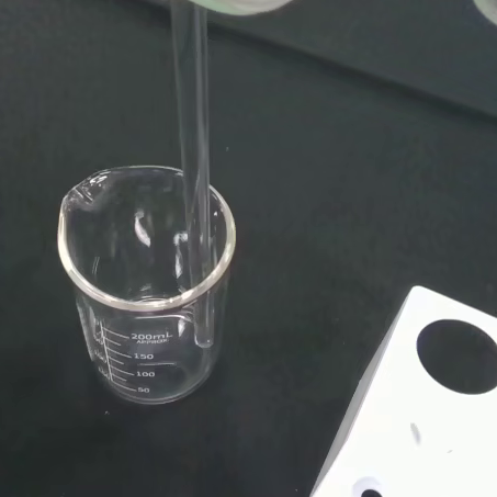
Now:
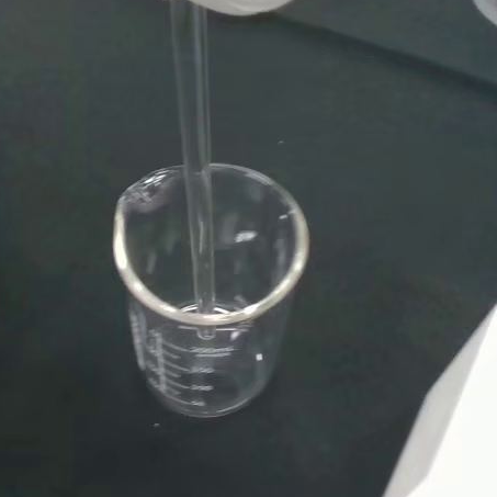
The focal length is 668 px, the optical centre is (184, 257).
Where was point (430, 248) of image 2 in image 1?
[365, 245]
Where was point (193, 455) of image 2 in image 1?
[140, 440]
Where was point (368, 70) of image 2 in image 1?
[311, 79]
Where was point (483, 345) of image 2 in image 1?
[394, 328]
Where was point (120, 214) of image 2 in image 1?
[63, 212]
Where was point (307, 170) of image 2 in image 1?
[253, 173]
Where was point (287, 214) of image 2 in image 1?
[220, 211]
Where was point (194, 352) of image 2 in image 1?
[135, 339]
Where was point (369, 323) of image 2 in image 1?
[306, 314]
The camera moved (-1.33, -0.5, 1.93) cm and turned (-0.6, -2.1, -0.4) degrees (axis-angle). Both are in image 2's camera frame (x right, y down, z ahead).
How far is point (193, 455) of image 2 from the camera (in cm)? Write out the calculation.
In image 1: (140, 440)
Lens distortion: small
With the camera's turn undone = (140, 440) rotated by (0.6, 2.1, 0.4) degrees = (163, 432)
Parallax in x = 163 - 193 = -30 px
Pixels from centre = 163 - 184 = -21 px
Depth = (focal length * move right - pixels from centre * move ahead) / parallax = (668 * (-1.33) - (-21) * 1.93) / (-30) = (-888.44 - (-40.53)) / (-30) = -847.91 / (-30) = 28.3 cm
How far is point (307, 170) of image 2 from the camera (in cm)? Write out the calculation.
In image 1: (253, 173)
Lens distortion: small
With the camera's turn undone = (253, 173) rotated by (0.6, 2.1, 0.4) degrees = (279, 166)
Parallax in x = 279 - 307 = -28 px
Pixels from centre = 279 - 184 = 95 px
Depth = (focal length * move right - pixels from centre * move ahead) / parallax = (668 * (-1.33) - 95 * 1.93) / (-28) = (-888.44 - 183.35) / (-28) = -1071.79 / (-28) = 38.3 cm
